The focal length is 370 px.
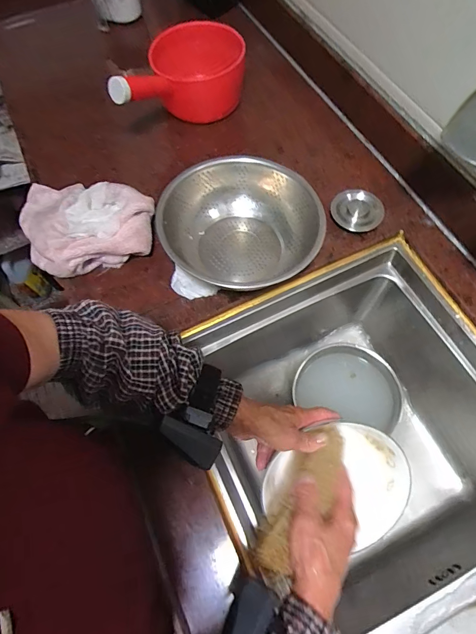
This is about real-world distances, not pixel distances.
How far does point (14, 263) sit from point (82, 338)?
110.2 centimetres

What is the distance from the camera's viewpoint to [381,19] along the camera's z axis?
1032mm

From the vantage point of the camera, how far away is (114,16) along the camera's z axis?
0.99 m

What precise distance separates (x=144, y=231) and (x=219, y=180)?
5.84 inches

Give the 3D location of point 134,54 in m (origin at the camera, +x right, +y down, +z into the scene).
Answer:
(-0.293, -0.746, 1.037)

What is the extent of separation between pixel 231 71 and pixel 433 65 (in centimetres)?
75.4

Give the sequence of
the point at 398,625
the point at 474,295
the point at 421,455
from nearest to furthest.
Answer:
1. the point at 398,625
2. the point at 474,295
3. the point at 421,455

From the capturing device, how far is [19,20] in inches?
51.54

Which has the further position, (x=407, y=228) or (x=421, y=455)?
(x=421, y=455)

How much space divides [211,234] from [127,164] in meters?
0.26

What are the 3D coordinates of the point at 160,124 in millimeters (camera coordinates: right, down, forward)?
(-161, -399, 757)

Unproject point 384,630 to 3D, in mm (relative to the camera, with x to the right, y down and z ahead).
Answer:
(171, 364, 425)

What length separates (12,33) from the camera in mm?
1297

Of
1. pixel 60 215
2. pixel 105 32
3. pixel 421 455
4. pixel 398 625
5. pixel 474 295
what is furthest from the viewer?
pixel 105 32

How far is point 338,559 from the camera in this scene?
0.33m

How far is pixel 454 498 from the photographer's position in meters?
0.62

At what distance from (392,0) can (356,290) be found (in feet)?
3.07

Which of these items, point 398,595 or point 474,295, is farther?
point 474,295

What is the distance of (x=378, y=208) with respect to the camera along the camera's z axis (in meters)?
0.59

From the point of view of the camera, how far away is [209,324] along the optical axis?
55.9cm

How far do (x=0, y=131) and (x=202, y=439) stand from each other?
1112 mm

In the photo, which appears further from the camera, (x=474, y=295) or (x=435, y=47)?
(x=435, y=47)

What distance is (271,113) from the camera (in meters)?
0.70
